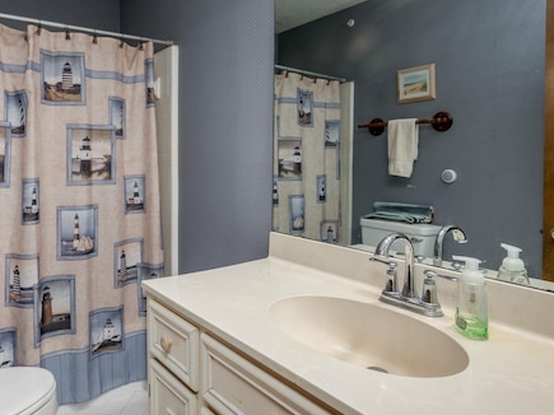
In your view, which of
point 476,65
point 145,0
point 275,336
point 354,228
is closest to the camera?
point 275,336

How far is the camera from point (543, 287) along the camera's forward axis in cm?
93

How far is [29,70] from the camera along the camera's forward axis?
5.62 feet

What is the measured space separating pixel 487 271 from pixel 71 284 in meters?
1.77

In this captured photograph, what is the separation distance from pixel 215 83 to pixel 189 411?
52.4 inches

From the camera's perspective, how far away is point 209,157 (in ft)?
6.07

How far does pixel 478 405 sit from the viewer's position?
0.64 m

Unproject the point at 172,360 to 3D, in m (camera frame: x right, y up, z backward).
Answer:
(-0.29, -0.42, -1.08)

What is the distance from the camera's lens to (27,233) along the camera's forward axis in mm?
1736

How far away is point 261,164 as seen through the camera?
1.60 m

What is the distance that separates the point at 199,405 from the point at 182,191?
4.07 feet

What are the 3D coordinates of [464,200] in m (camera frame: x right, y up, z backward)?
(0.47, 0.02, -1.06)

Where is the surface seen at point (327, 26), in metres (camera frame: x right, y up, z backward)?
(0.17, 0.61, -1.36)

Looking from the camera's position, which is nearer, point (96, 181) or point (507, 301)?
point (507, 301)

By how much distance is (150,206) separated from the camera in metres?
2.10

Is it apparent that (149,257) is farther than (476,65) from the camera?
Yes

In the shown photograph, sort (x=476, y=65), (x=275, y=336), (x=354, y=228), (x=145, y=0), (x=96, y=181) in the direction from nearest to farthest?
(x=275, y=336) < (x=476, y=65) < (x=354, y=228) < (x=96, y=181) < (x=145, y=0)

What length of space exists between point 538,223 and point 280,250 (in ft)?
2.71

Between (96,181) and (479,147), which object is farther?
(96,181)

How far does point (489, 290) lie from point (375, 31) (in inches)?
31.3

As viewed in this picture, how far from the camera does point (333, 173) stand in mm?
1379

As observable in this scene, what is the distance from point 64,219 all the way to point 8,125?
488 mm

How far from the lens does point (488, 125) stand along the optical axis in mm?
1004
